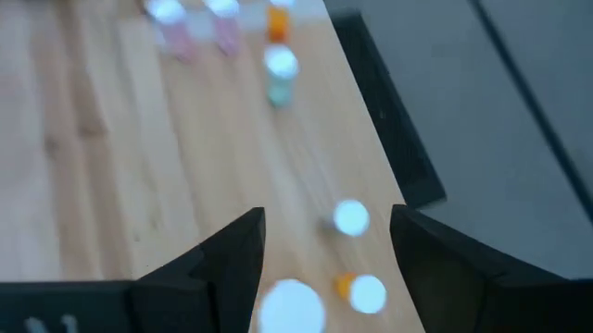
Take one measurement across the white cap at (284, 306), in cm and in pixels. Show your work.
Real size ≈ 4.3 cm
Edge pixels: (260, 306), (322, 306)
Size in the image = 322 − 260 = 62 px
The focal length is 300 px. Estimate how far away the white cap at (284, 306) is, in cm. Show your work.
Distance = focal length × real size ÷ size in the image = 300 × 4.3 ÷ 62 = 20.8 cm
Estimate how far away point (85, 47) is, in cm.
45.8
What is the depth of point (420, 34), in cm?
148.8
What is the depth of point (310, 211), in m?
0.288
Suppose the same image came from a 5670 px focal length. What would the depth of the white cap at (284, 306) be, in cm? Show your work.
Distance = focal length × real size ÷ size in the image = 5670 × 4.3 ÷ 62 = 393.2 cm
